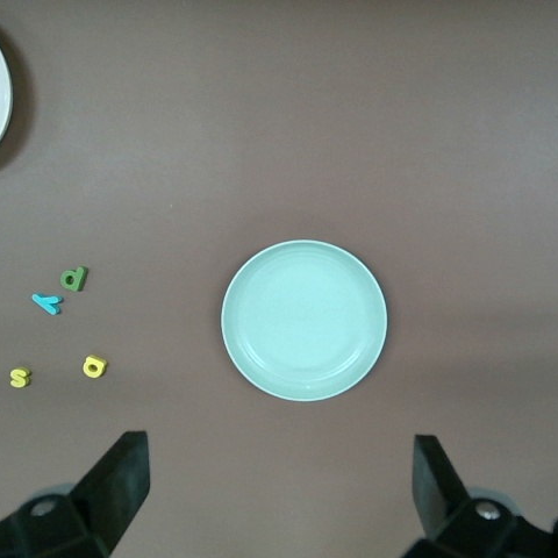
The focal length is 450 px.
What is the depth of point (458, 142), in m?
0.53
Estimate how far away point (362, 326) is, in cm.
55.6
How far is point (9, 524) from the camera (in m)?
0.10
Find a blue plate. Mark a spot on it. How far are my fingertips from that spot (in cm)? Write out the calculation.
Where the fingertips would meet: at (284, 444), depth ≈ 16.4 cm
Blue plate: at (305, 308), depth ≈ 55.8 cm
Forward = object depth - fingertip depth = 55.8 - 16.4 = 39.4 cm
Right of the fingertips ≈ -0.1 cm
Down from the fingertips ≈ -2.5 cm
Straight-line distance = sqrt(forward^2 + right^2 + down^2) = sqrt(39.4^2 + (-0.1)^2 + (-2.5)^2) = 39.5 cm
